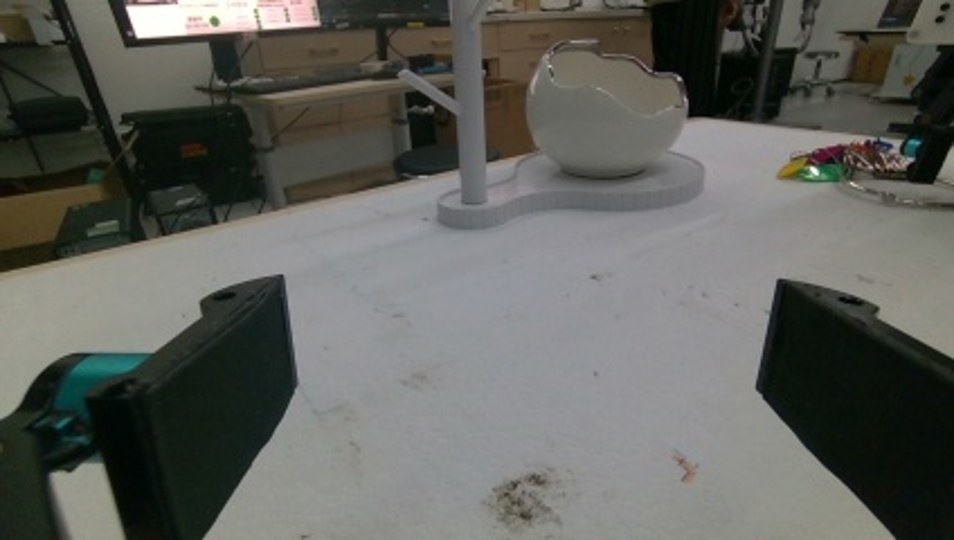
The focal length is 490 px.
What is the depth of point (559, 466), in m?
0.168
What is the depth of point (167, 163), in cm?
231.2
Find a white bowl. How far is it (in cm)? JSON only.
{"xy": [608, 106], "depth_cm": 37.0}
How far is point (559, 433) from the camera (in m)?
0.182
